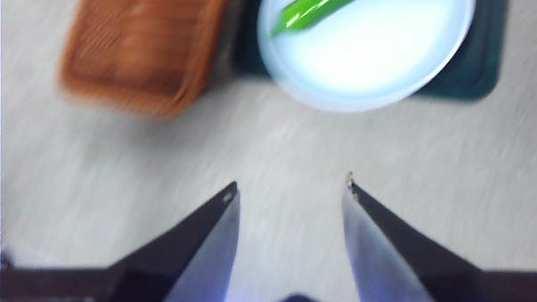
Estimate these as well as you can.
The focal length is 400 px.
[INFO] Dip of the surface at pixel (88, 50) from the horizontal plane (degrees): 77°
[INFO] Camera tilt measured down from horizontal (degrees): 65°
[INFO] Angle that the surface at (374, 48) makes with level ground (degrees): 1°
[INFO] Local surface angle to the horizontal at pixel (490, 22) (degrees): 8°
